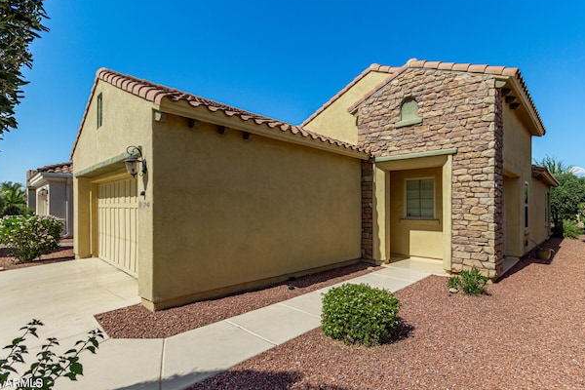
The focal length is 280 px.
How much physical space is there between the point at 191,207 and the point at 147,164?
1.12m

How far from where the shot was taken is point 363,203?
949cm

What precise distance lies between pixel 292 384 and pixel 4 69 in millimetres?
3838

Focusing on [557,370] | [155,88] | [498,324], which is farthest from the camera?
[155,88]

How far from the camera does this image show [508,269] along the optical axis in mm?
8338

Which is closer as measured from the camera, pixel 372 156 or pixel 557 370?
pixel 557 370

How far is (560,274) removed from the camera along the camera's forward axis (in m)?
8.08

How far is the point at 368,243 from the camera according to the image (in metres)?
9.37

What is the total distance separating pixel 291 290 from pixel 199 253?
2.32 m

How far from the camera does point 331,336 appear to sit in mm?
4117

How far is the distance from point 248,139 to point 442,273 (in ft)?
21.2

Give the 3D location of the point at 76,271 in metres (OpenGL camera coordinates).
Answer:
(-6.17, -2.18, -7.78)

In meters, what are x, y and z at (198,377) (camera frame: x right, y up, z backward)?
(-1.08, -2.09, -3.15)

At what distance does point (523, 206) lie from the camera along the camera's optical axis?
9905mm

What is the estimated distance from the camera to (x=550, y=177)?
13.9 m

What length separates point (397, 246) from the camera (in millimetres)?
10162

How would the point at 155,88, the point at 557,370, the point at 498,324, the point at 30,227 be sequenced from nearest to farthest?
the point at 557,370 < the point at 498,324 < the point at 155,88 < the point at 30,227

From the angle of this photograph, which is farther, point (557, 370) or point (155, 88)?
point (155, 88)

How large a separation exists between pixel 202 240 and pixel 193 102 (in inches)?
106

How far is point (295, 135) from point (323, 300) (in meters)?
4.14

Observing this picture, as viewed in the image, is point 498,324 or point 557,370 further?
point 498,324

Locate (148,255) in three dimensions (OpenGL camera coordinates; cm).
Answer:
(-261, -110, -495)

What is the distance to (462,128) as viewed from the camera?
7.56 meters
